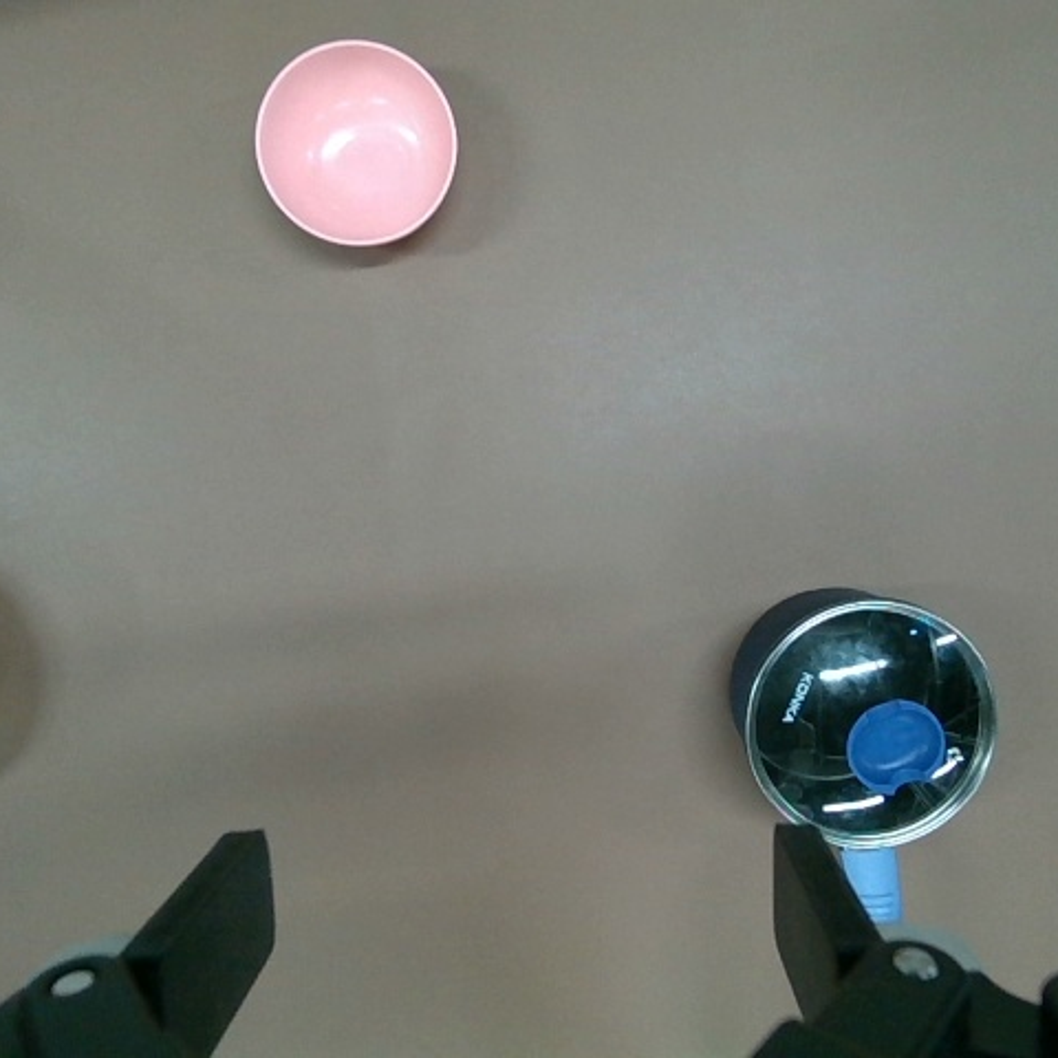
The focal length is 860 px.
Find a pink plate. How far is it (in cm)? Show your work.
Location: (358, 133)
Opposite edges: (256, 143), (457, 143)
Span in the image = 457 - 256 = 201 px
Physical span ≈ 13.8 cm
Depth = focal length * physical span / span in the image = 860 * 13.8 / 201 = 59.0 cm
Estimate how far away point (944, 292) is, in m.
0.637
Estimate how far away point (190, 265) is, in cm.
63.1
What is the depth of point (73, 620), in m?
0.653
